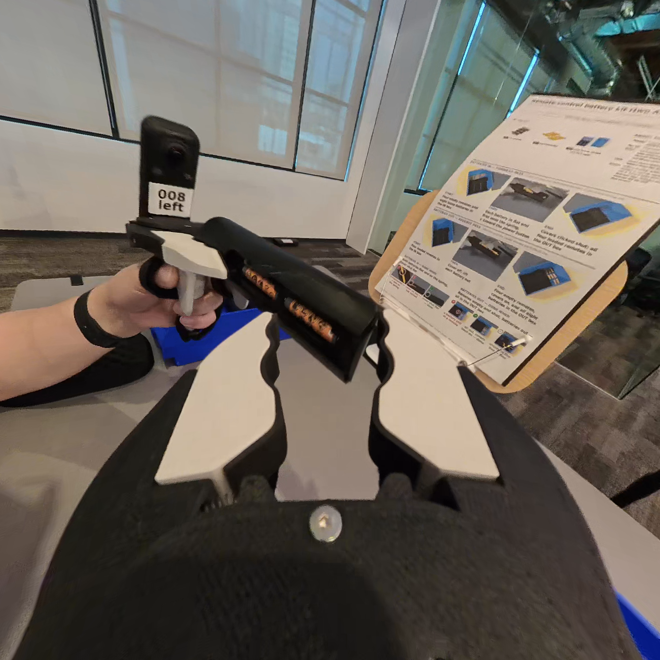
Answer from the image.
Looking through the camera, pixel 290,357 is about 0.6 meters away.
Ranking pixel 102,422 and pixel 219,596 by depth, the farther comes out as pixel 102,422.
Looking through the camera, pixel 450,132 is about 3.9 meters away.
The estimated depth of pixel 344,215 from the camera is 3.6 meters.
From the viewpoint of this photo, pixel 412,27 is 2.6 meters away.
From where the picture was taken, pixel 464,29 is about 3.2 meters away.
